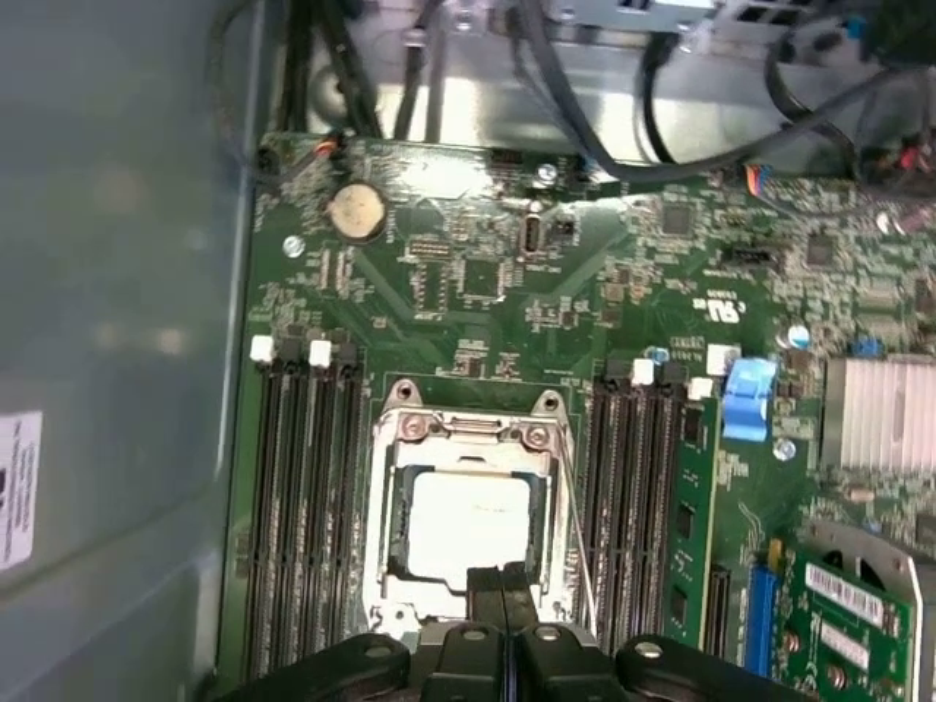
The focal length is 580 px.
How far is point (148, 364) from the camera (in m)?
0.16
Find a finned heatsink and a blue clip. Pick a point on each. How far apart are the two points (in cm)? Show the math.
Finned heatsink: at (878, 414), depth ≈ 21.5 cm
Blue clip: at (746, 397), depth ≈ 22.0 cm
Offset across the image ≈ 4.8 cm
Depth offset = 22.0 - 21.5 = 0.5 cm
Straight-line distance = √(offset across the image² + depth offset²) = √(4.8² + 0.5²) = 4.8 cm
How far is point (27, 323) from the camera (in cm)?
11.1
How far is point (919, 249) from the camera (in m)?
0.23
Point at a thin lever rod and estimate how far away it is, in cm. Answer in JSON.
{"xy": [587, 581], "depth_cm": 21.9}
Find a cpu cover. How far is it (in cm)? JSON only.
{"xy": [465, 427], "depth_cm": 21.5}
